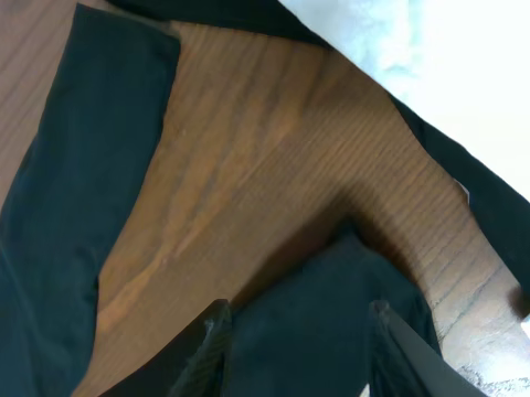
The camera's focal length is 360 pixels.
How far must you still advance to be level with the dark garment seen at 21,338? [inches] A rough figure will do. Around 7 in forward.
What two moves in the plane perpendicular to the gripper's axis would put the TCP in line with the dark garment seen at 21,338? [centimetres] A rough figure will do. You'd move 25 cm to the left and 18 cm down.
